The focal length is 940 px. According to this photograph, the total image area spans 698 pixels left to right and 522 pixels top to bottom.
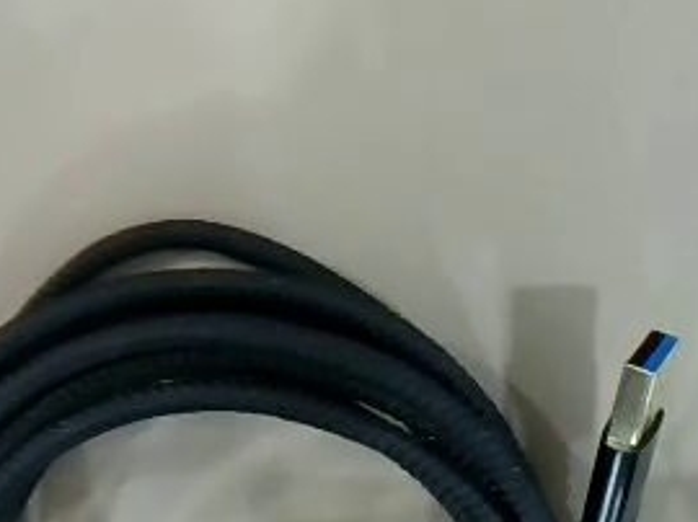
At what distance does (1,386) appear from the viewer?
13.0 cm

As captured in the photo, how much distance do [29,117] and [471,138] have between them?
67 mm

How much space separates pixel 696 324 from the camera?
0.14m

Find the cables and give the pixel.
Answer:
(290, 321)

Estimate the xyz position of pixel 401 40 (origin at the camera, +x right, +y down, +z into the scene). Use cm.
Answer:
(0.7, -3.2, 13.2)

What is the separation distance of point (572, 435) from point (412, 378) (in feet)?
0.10

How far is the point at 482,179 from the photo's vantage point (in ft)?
0.44

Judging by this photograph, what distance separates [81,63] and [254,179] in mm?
32

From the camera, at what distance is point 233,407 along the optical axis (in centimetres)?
13.1

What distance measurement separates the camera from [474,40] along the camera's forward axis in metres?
0.13

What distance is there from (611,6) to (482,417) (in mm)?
62

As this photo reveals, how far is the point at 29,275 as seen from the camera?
0.14 m

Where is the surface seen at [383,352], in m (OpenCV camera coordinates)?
(0.005, 0.013, 0.129)

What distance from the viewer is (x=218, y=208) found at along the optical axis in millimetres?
138

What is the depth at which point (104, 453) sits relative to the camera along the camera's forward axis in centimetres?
14.7
